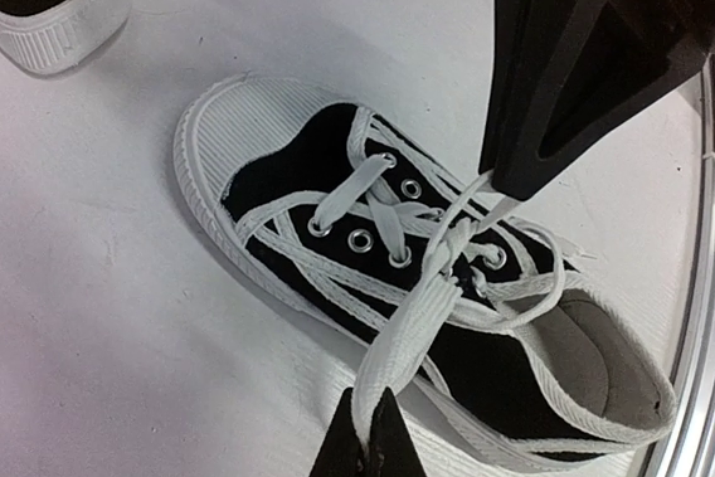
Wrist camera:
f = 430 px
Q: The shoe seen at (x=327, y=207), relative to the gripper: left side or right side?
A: Hmm, left.
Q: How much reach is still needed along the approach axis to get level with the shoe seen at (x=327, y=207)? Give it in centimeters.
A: It's 7 cm.
